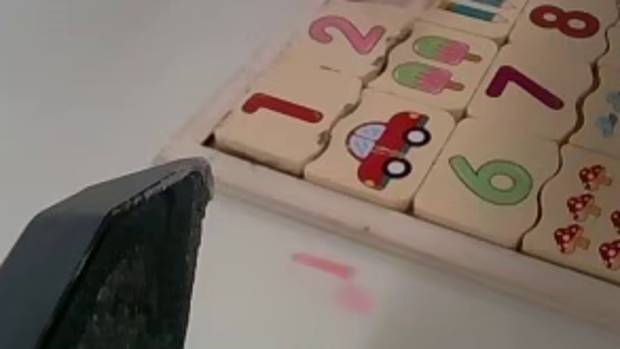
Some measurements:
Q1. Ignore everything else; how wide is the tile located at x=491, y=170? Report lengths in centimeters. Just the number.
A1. 2.5

